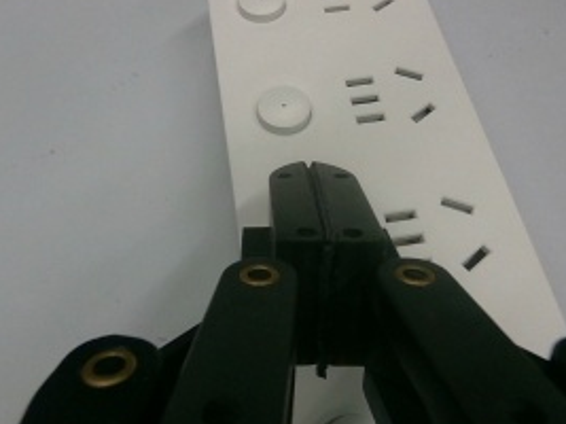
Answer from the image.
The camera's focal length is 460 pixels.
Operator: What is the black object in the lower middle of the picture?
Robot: It is a robotic gripper with its jaws closed together.
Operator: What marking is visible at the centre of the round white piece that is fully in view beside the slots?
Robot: There is a small dark dot at its centre.
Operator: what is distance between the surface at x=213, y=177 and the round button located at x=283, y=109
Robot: 1.5 in
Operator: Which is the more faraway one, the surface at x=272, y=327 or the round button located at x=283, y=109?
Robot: the round button located at x=283, y=109
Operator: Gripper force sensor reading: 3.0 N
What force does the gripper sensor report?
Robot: 3.0 N
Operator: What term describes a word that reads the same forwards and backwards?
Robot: A palindrome
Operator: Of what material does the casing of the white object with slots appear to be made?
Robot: The casing appears to be made of plastic.
